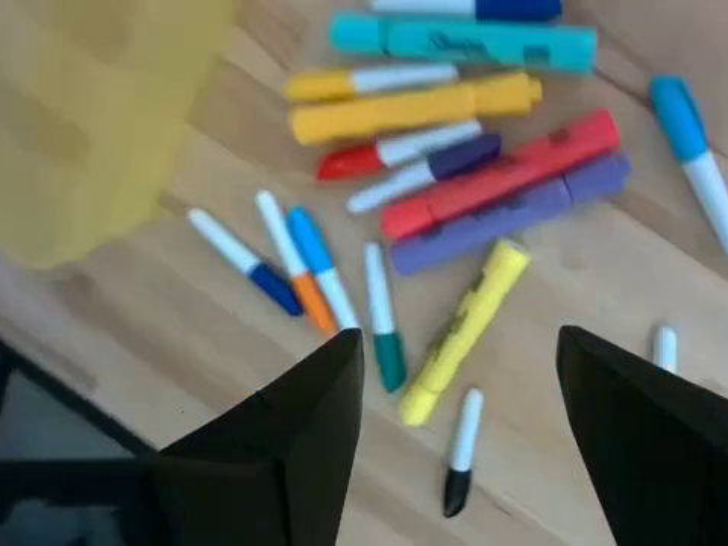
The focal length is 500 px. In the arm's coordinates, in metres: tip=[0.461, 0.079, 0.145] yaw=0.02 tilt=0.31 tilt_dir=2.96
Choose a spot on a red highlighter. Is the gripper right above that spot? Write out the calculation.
Red highlighter: at (504, 173)
Going straight down, the gripper lands at: (531, 227)
Error right in the picture ≈ -0.014 m
Error up in the picture ≈ 0.024 m
Picture right, in the arm's axes = (cos(yaw), sin(yaw)) = (cos(0.02), sin(0.02)) = (1.000, 0.020)
Picture up, in the arm's axes = (-sin(yaw), cos(yaw)) = (-0.020, 1.000)
Move = error right × picture right + error up × picture up = -0.014 × (1.000, 0.020) + 0.024 × (-0.020, 1.000) = (-0.014, 0.024) m
New position = tip + move = (0.461, 0.079) + (-0.014, 0.024) = (0.447, 0.103) m
Distance to move = √((-0.014)² + 0.024²) = 0.028 m
Lined up (within 0.02 m)? 0.028 ≥ 0.02, so no
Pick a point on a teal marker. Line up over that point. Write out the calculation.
Teal marker: at (464, 43)
Going straight down, the gripper lands at: (531, 227)
Error right in the picture ≈ -0.033 m
Error up in the picture ≈ 0.082 m
Picture right, in the arm's axes = (cos(yaw), sin(yaw)) = (cos(0.02), sin(0.02)) = (1.000, 0.020)
Picture up, in the arm's axes = (-sin(yaw), cos(yaw)) = (-0.020, 1.000)
Move = error right × picture right + error up × picture up = -0.033 × (1.000, 0.020) + 0.082 × (-0.020, 1.000) = (-0.035, 0.081) m
New position = tip + move = (0.461, 0.079) + (-0.035, 0.081) = (0.426, 0.160) m
Distance to move = √((-0.035)² + 0.081²) = 0.088 m
Lined up already (within 0.02 m)? 0.088 ≥ 0.02, so no
